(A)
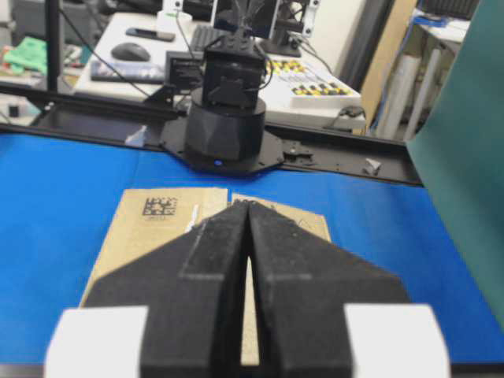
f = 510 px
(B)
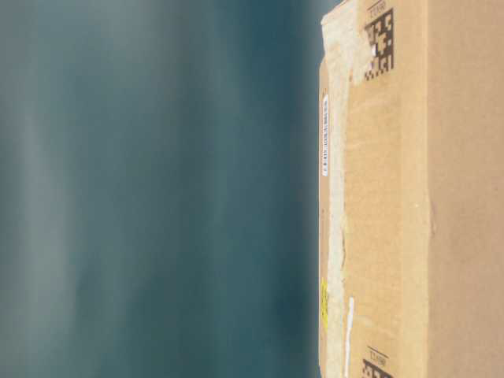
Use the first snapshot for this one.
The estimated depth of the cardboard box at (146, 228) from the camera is 45.6 cm.
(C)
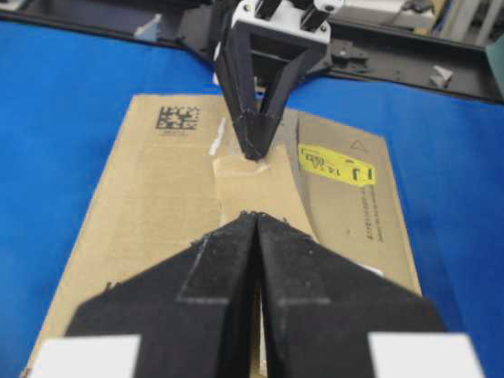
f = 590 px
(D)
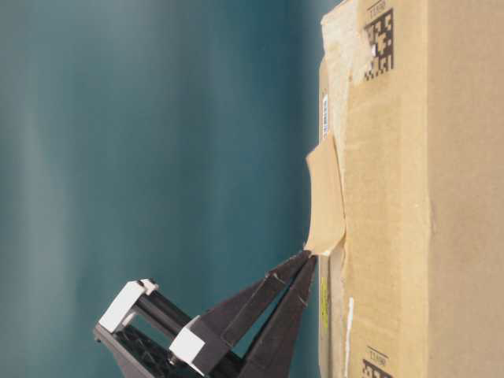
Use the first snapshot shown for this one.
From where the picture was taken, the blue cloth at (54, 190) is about 68.8 cm away.
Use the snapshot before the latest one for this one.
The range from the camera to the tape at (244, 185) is 38.3 cm.
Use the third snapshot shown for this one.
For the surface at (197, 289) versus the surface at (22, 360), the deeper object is the surface at (22, 360).
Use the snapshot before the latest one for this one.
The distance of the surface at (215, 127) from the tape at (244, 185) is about 7.5 cm.
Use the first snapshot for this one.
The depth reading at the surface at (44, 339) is 47.1 cm.
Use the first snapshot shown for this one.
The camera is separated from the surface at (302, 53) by 161.4 cm.
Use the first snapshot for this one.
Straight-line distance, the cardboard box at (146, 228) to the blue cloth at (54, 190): 28.9 cm.
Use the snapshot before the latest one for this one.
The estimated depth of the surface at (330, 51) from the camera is 83.3 cm.
